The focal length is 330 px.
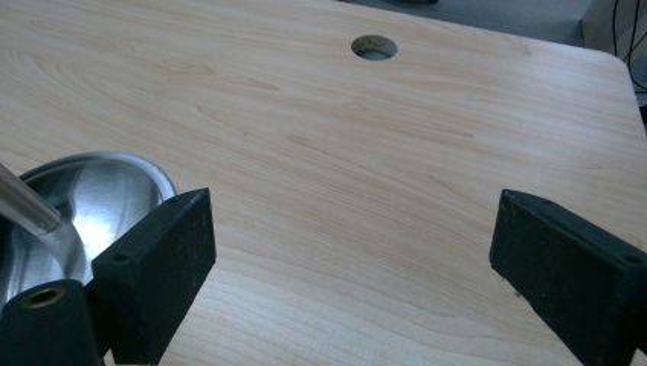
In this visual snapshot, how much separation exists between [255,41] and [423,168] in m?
0.232

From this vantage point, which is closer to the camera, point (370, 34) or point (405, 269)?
point (405, 269)

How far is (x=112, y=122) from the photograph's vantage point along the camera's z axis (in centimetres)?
28.4

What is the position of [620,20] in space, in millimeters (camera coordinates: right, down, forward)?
(1034, -564, 1149)

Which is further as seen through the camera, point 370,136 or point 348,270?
point 370,136

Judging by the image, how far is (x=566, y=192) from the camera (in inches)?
9.60

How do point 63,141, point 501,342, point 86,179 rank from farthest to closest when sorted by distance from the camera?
point 63,141 → point 86,179 → point 501,342

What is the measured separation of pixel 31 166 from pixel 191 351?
7.89 inches

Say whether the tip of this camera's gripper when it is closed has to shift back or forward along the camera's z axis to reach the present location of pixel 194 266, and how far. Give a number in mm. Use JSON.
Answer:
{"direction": "back", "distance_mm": 28}

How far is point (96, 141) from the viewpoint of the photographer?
271mm

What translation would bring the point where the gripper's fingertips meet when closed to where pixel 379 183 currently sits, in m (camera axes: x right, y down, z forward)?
(0.033, -0.006, 0.135)

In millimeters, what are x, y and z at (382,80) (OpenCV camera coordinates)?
(58, -100, 321)

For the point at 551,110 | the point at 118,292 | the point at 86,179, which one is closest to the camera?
the point at 118,292

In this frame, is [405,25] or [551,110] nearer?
[551,110]

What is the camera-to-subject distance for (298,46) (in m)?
0.355

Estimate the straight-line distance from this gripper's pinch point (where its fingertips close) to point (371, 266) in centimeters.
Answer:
10.9

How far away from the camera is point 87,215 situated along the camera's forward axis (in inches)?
8.81

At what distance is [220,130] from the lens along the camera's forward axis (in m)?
0.279

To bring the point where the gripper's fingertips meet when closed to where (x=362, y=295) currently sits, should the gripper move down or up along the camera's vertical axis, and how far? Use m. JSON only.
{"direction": "down", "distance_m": 0.060}

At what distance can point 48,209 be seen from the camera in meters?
0.194

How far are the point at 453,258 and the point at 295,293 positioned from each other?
103 mm

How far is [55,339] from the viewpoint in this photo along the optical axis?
48 mm

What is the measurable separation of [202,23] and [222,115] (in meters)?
0.164

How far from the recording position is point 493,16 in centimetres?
157.6

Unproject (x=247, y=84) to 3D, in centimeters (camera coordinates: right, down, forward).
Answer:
(-7.1, -9.3, 31.5)

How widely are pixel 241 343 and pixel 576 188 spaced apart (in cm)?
25.7

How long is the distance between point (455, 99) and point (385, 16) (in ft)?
0.530
